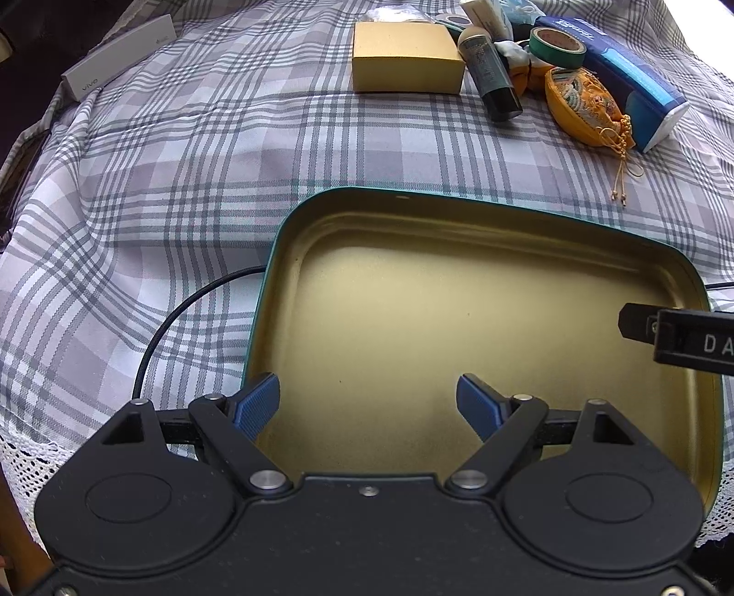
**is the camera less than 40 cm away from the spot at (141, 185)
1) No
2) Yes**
2) Yes

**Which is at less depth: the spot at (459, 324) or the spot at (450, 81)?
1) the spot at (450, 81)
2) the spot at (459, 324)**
2) the spot at (459, 324)

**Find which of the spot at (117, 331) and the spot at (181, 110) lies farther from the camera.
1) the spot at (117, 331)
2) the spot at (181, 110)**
2) the spot at (181, 110)

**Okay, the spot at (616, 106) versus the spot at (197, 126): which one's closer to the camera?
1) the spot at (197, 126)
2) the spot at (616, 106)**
2) the spot at (616, 106)

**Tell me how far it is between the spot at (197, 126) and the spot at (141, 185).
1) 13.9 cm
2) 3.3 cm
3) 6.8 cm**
3) 6.8 cm

